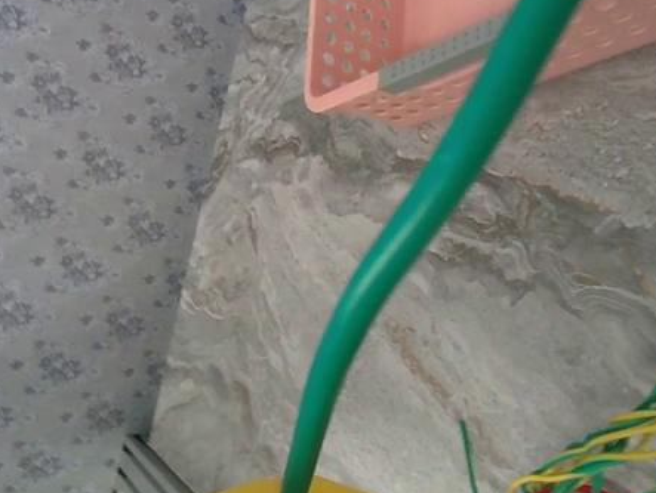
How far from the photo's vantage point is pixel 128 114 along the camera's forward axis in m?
0.636

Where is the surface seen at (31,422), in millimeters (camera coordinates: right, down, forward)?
(-329, 195, 603)

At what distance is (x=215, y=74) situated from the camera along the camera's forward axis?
698 mm

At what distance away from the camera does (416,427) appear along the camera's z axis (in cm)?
36.3

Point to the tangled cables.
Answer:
[633,480]

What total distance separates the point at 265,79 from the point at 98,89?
0.616 ft

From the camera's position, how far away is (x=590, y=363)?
295mm

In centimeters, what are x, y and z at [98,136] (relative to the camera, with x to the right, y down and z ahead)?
(-25.0, -11.9, 61.8)

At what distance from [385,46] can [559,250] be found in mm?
196

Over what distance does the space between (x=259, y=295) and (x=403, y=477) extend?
0.216 meters

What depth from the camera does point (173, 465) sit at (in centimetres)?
57.9

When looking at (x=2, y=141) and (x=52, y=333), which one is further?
(x=52, y=333)

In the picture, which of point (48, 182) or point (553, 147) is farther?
point (48, 182)

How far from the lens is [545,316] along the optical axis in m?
0.317

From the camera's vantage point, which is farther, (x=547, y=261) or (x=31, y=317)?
(x=31, y=317)

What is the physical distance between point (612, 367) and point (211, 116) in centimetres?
54.5

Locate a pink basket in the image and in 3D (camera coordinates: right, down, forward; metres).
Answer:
(396,34), at (0.048, -0.151, 0.430)

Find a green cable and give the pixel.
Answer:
(396, 256)

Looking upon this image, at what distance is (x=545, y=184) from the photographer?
0.333m

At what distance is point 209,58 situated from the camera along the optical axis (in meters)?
0.691
